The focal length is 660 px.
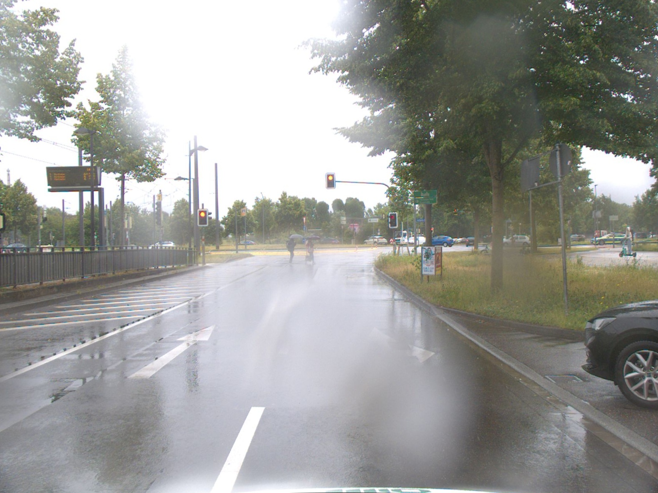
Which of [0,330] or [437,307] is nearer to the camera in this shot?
[0,330]

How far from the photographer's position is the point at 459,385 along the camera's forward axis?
23.5 feet

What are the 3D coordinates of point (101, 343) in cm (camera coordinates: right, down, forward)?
(-346, 141, 1021)

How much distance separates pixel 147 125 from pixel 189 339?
54.3ft

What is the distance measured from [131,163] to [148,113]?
2.16 meters

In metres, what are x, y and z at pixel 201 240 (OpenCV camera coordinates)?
(-7.54, -0.33, 39.58)

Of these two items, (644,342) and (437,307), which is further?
(437,307)

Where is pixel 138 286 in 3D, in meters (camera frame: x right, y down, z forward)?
(-6.37, 1.27, 22.41)

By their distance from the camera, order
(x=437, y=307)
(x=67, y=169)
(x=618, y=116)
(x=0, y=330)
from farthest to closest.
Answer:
(x=67, y=169) > (x=437, y=307) > (x=618, y=116) > (x=0, y=330)

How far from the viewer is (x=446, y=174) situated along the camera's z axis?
23510 mm

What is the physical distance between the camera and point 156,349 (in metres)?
39.6

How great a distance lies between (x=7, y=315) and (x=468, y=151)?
15508 millimetres

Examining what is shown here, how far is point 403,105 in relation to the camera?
1642 cm

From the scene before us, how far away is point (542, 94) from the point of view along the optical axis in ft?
46.3

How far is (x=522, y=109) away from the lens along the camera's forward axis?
15.6 metres

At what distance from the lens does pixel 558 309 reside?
12.0 m

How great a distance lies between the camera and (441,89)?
14961 millimetres

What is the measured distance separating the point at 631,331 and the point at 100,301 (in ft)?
45.3

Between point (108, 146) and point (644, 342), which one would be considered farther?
point (108, 146)

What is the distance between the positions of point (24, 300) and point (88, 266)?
4.81 meters

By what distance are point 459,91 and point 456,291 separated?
4.49 metres

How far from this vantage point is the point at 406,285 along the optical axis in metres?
21.7

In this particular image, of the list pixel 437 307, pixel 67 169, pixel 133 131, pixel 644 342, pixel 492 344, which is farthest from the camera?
pixel 133 131
